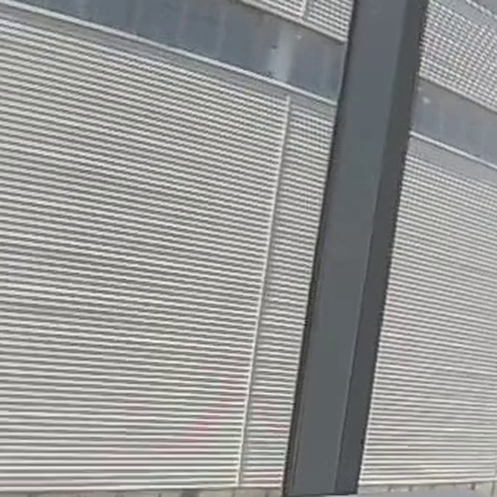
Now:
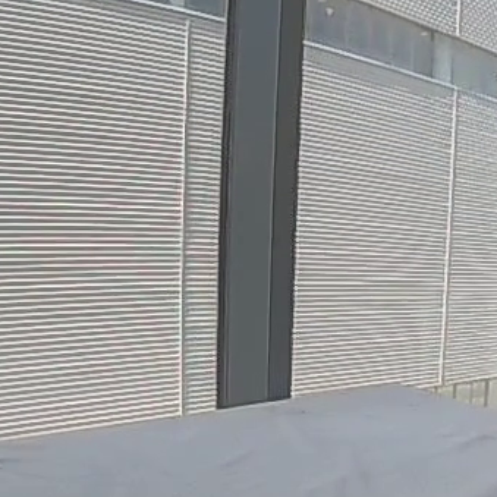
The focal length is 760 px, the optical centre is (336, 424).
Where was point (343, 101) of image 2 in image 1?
[432, 191]
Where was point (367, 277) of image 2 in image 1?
[441, 366]
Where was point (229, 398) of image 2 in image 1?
[297, 478]
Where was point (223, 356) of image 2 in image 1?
[295, 433]
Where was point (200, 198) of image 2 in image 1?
[287, 276]
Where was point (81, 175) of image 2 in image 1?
[174, 240]
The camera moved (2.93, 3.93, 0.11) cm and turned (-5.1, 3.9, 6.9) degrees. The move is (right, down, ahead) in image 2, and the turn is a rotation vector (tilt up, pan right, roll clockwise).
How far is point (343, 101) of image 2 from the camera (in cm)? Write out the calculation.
Same point in image 1: (432, 191)
Lens distortion: too large to triangulate
Estimated depth ≈ 167.4 cm
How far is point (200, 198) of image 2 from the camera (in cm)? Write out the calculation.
Same point in image 1: (287, 276)
Lens distortion: too large to triangulate
Estimated depth ≈ 153.7 cm
